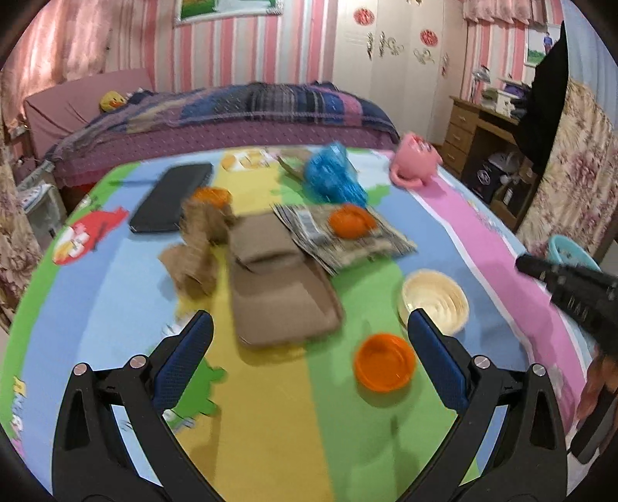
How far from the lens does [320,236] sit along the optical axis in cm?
21.7

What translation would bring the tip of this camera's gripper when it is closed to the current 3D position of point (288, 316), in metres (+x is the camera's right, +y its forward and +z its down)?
(-0.014, 0.032, 0.015)

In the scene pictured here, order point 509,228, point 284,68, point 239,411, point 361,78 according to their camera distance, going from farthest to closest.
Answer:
point 284,68
point 361,78
point 509,228
point 239,411

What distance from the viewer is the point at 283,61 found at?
7.192 ft

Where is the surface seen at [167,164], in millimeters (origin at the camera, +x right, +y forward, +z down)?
(-258, 362, -148)

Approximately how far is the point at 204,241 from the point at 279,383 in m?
0.110

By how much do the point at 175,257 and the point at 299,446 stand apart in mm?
164

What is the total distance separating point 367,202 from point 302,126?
0.817 m

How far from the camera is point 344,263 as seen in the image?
17.9 centimetres

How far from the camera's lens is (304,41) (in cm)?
203.1

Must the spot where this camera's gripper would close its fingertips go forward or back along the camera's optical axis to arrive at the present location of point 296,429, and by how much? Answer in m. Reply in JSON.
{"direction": "back", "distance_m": 0.024}

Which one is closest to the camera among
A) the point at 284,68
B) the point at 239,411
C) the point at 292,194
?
the point at 239,411

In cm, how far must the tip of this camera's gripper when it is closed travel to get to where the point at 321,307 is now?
4.2

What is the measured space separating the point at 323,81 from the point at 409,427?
10.050 feet

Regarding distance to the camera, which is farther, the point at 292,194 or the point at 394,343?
the point at 292,194

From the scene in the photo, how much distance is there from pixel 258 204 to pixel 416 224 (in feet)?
0.626

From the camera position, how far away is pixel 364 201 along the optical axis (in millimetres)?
265

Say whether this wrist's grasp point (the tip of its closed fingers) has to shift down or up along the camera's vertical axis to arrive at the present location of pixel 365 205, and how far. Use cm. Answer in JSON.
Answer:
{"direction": "up", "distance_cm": 8.1}

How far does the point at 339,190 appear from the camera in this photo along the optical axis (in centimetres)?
26.7

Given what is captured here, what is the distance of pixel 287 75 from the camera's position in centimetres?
231.3

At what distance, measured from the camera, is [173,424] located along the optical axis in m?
0.096

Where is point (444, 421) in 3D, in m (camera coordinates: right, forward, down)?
(0.088, 0.105, 0.115)

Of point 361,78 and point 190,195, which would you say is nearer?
point 190,195

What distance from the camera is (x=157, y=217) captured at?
0.740 feet

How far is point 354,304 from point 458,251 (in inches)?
5.98

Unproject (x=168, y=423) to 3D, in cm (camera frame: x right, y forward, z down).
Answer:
(-8.5, 9.6, 10.8)

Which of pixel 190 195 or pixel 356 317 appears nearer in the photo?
pixel 356 317
